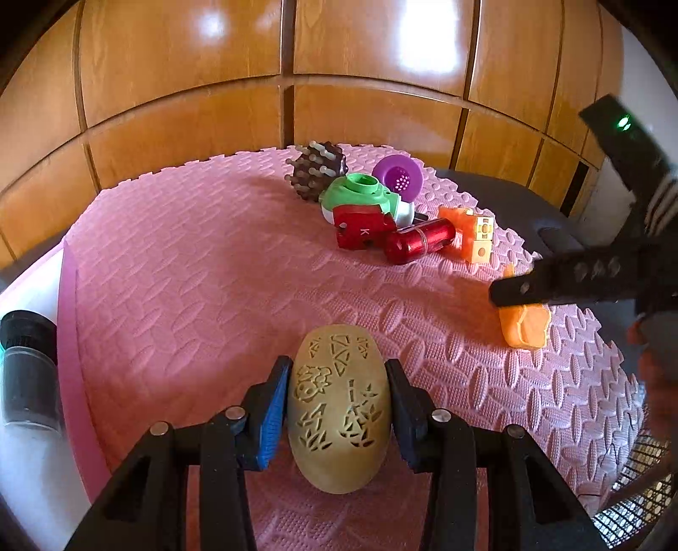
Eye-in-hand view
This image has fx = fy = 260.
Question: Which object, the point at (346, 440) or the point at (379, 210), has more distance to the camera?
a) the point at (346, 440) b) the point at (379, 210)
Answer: b

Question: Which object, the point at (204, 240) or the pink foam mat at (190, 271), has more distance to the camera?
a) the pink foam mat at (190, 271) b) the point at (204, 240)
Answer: b

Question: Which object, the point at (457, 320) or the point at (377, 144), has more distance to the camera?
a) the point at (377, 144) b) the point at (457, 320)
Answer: a

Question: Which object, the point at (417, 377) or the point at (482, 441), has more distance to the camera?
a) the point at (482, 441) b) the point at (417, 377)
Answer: b

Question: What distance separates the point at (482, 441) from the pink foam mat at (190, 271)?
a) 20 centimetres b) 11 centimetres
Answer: a

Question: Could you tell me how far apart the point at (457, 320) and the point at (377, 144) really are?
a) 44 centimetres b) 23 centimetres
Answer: a

